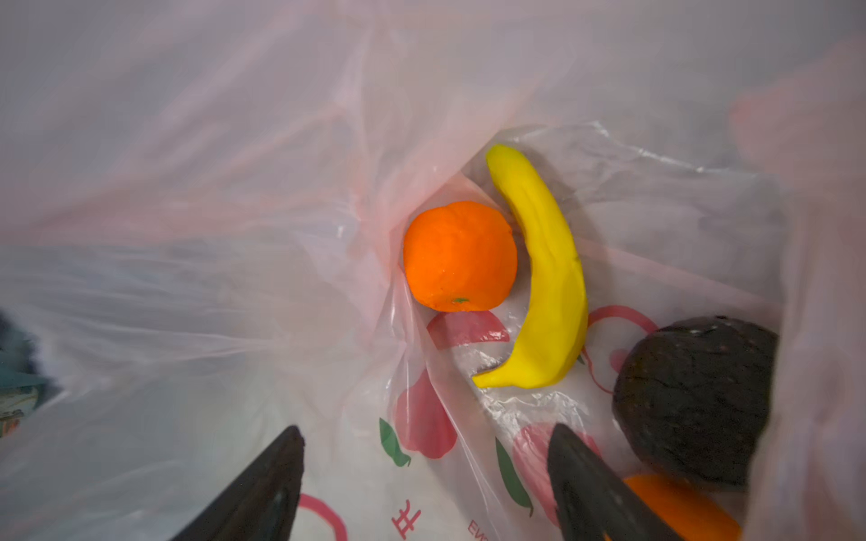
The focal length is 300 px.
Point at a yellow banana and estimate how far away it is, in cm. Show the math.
Pixel: (551, 336)
Opposite edges: (527, 388), (540, 178)
Size in the image = √((540 − 527)² + (388 − 178)²) = 210 px
Actual size ≈ 12.0 cm
Distance from the camera = focal length × actual size ÷ size in the image = 300 × 12.0 ÷ 210 = 17.1 cm
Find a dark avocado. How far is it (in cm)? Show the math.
Pixel: (696, 374)
Opposite edges: (667, 475), (719, 316)
Size in the image = √((719 − 667)² + (475 − 316)²) = 167 px
Actual size ≈ 6.7 cm
Distance from the camera = focal length × actual size ÷ size in the image = 300 × 6.7 ÷ 167 = 12.0 cm
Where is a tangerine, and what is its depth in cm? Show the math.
Pixel: (458, 241)
Opposite edges: (403, 258), (516, 253)
Size in the image = √((516 − 403)² + (258 − 253)²) = 113 px
Actual size ≈ 6.7 cm
Distance from the camera = focal length × actual size ÷ size in the image = 300 × 6.7 ÷ 113 = 17.8 cm
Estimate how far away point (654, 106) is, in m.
0.190
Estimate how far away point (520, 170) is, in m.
0.196
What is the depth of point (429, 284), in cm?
17.6
